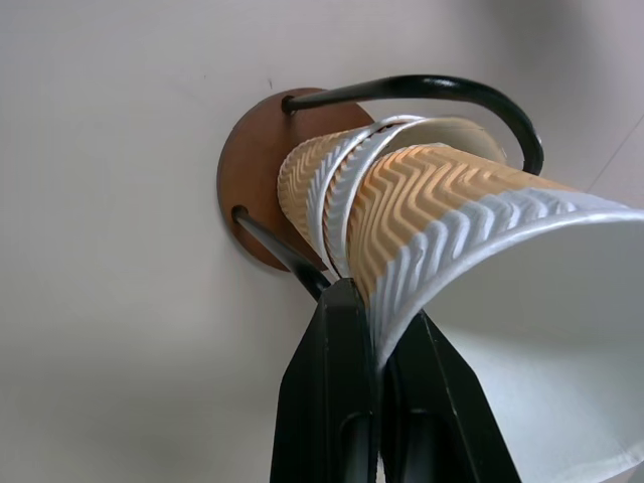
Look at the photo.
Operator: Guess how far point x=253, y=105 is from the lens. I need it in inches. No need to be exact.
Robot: 9
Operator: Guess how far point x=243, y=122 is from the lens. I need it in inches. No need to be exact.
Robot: 9
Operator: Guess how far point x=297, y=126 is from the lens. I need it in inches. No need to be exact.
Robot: 9
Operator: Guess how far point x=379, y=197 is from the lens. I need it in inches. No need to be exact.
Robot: 4
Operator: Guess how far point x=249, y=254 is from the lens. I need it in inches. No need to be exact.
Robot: 10
